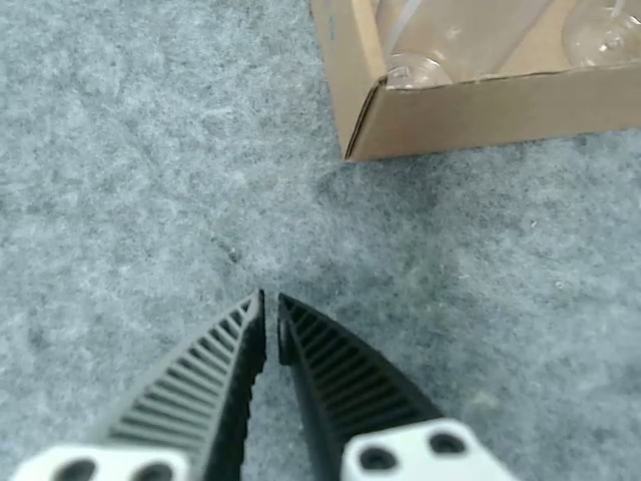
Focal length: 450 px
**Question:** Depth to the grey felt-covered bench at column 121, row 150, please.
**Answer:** Maybe 16.1 cm.

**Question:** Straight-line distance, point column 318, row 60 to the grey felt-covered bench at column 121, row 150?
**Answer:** That's roughly 7.9 cm.

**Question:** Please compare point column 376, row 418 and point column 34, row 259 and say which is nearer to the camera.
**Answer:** Point column 376, row 418 is nearer the lens.

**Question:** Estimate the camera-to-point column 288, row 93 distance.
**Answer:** 16.8 cm, roughly.

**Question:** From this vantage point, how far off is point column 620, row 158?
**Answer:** Maybe 17.4 cm.

